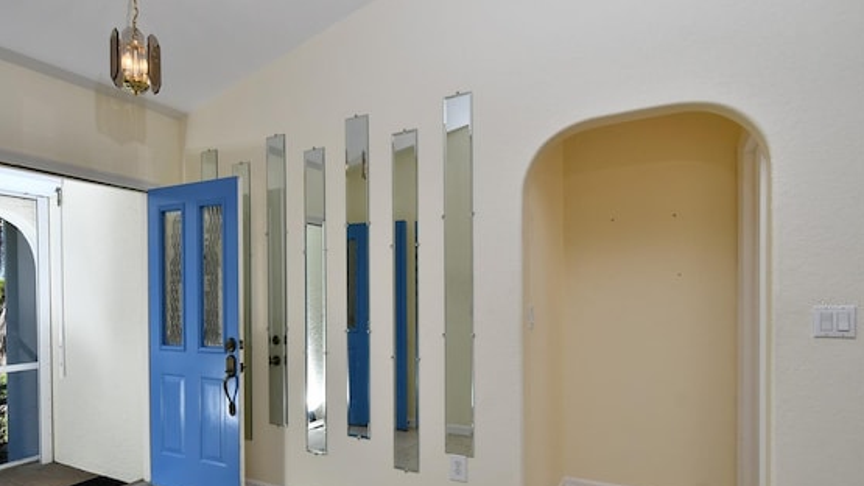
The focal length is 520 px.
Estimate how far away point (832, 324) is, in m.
1.989
